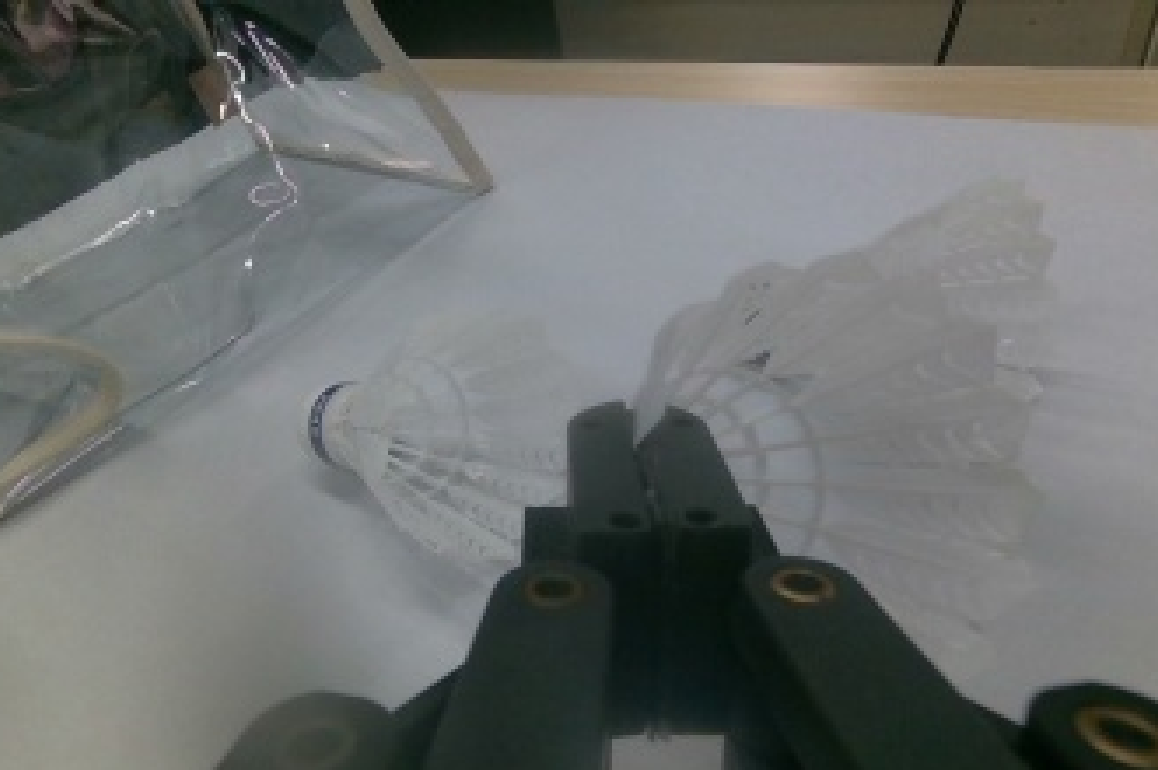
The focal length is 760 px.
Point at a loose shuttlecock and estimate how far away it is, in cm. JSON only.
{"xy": [432, 435], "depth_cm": 20.2}
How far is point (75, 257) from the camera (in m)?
0.41
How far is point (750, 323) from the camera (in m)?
0.15
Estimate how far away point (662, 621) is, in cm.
8.0
